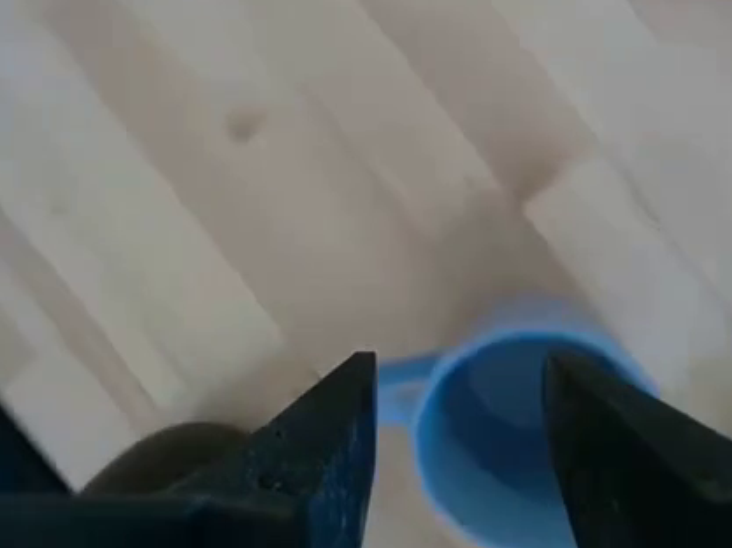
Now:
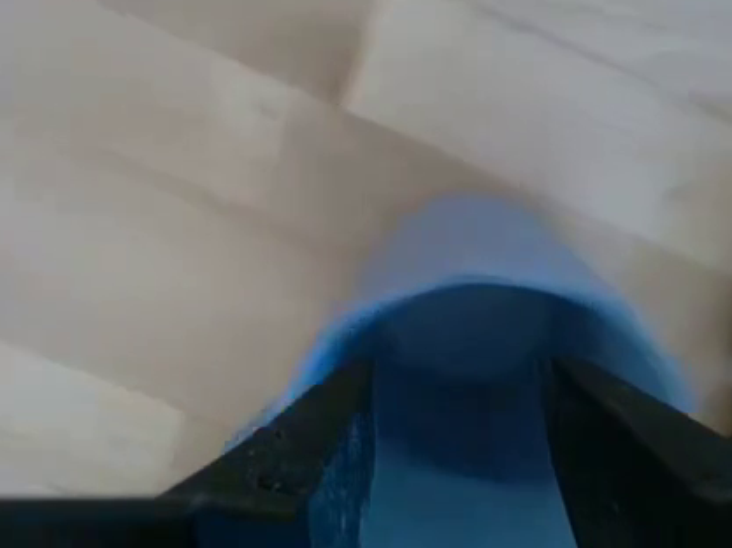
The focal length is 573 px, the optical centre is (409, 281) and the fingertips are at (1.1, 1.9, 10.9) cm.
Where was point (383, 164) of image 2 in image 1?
[526, 258]
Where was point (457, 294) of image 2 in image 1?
[518, 356]
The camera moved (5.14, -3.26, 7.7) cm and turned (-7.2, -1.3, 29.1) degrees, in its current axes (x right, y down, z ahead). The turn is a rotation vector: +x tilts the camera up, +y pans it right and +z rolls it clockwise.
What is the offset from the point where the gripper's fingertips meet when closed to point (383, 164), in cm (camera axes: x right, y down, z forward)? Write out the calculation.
Match in image 1: (526, 258)
Lens distortion: small
Without the rotation = (526, 258) rotated by (7.2, 1.3, -29.1) degrees = (497, 129)
Parallax in x = 497 − 383 = 114 px
Pixels from centre = 497 − 409 = 88 px
Depth = (focal length × move right − pixels from centre × move ahead) ÷ parallax = (573 × 5.14 − 88 × 7.7) ÷ 114 = (2945.22 − 677.6) ÷ 114 = 2267.62 ÷ 114 = 19.9 cm
Right of the camera = (x − centre x) × depth ÷ focal length = (383 − 409) × 19.9 ÷ 573 = -0.9 cm
Down from the camera = (y − centre y) × depth ÷ focal length = (164 − 281) × 19.9 ÷ 573 = -4.1 cm
Offset = (right, down, depth) − fingertips = (-0.9, -4.1, 19.9) − (1.1, 1.9, 10.9) = (-2.0, -6.0, 9.0) cm
Between the fingers? no
